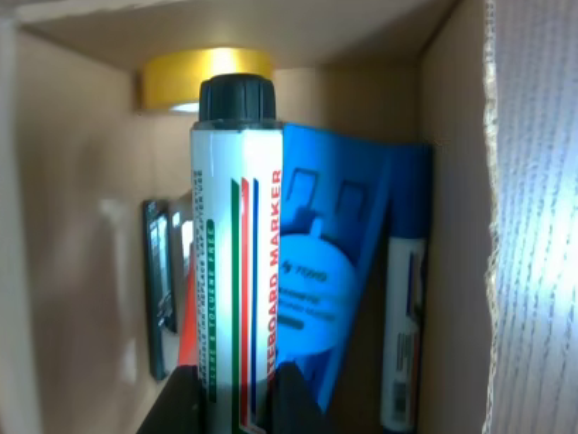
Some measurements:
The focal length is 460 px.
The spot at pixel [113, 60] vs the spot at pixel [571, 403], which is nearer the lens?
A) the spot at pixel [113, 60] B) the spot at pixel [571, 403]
A
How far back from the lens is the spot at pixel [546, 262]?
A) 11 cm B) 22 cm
B
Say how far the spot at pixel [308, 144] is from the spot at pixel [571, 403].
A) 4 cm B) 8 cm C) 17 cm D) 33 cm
C
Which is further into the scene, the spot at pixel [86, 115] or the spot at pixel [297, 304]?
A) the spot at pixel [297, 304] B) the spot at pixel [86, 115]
A
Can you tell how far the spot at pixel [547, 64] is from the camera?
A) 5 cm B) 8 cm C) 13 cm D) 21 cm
D
